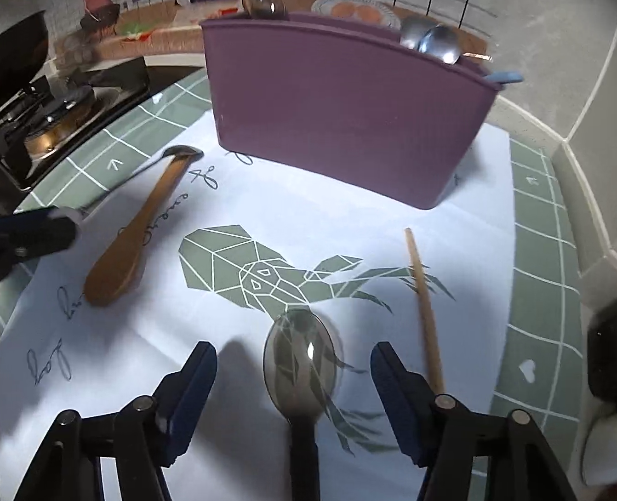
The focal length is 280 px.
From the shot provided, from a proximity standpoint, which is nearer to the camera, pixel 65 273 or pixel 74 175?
pixel 65 273

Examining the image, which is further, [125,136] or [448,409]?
[125,136]

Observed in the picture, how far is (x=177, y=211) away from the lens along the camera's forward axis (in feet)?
0.57

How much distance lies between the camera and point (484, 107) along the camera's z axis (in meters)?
0.12

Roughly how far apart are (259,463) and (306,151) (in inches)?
7.38

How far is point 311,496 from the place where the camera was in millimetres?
87

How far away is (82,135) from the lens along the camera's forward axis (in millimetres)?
217

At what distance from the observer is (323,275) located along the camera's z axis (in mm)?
156

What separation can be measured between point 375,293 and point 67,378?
0.19 meters

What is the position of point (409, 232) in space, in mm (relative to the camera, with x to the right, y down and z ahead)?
(67, -13, 179)

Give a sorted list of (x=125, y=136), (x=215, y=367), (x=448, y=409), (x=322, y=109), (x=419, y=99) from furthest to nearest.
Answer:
(x=125, y=136) > (x=322, y=109) > (x=419, y=99) > (x=215, y=367) > (x=448, y=409)

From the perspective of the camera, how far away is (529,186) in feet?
0.70

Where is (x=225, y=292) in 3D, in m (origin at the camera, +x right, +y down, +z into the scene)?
(-0.044, 0.022, 0.145)

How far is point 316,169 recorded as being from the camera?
7.83 inches

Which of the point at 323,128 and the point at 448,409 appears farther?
the point at 323,128

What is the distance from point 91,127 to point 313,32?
0.874 ft

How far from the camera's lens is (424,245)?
174 millimetres

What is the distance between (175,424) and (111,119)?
0.33m

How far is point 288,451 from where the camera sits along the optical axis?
0.10 metres

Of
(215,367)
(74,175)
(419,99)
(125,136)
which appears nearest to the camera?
(215,367)

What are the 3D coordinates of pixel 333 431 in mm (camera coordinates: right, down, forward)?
(12, 82, 109)

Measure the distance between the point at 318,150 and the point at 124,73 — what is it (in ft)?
0.93

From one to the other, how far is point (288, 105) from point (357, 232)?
9.2 centimetres
